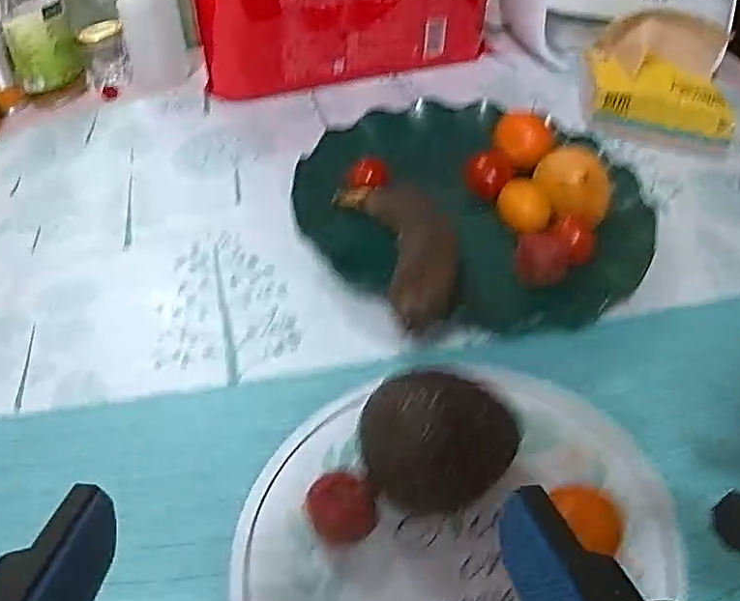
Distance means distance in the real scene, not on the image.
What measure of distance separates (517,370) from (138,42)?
0.482 meters

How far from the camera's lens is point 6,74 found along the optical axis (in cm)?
53.7

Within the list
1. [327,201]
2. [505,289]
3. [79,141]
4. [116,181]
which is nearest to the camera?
[505,289]

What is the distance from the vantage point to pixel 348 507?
8.98 inches

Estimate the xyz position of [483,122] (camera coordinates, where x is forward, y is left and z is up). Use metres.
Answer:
(0.454, -0.092, 0.142)

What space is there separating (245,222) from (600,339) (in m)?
0.240

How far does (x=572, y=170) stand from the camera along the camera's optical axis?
1.166 ft

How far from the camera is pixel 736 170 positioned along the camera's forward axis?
455 mm

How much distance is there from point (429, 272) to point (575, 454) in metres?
0.113

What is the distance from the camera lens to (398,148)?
44.1 centimetres

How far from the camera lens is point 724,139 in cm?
45.0

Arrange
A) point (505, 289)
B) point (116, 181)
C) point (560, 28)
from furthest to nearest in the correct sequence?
point (560, 28) > point (116, 181) > point (505, 289)

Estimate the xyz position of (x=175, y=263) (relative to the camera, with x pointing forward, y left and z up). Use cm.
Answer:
(36.9, 12.5, 2.5)

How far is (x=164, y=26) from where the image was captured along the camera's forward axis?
0.528 m

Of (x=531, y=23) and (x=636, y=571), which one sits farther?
(x=531, y=23)

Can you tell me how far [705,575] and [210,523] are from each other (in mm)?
232

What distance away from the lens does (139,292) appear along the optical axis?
0.350 m

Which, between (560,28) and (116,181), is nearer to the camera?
(116,181)

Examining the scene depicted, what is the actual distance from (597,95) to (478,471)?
369 mm

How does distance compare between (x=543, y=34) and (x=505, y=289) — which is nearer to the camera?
(x=505, y=289)

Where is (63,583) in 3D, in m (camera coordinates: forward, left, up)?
(0.079, 0.049, -0.046)

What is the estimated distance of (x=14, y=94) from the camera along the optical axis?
55.3cm

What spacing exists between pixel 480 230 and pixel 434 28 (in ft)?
0.884
